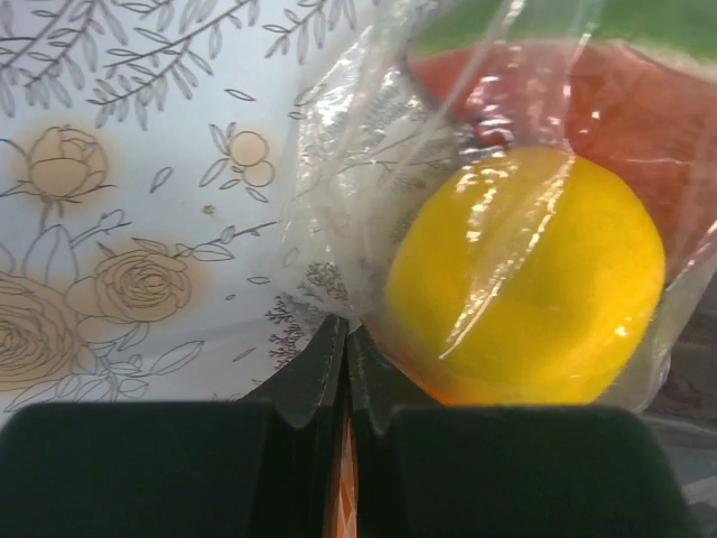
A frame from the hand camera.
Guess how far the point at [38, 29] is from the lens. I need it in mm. about 92 mm
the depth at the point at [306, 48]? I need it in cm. about 11.1 cm
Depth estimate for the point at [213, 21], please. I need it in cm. about 10.1 cm
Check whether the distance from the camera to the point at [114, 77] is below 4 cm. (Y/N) N
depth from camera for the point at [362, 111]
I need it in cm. about 12.4 cm
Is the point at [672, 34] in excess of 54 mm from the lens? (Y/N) Y
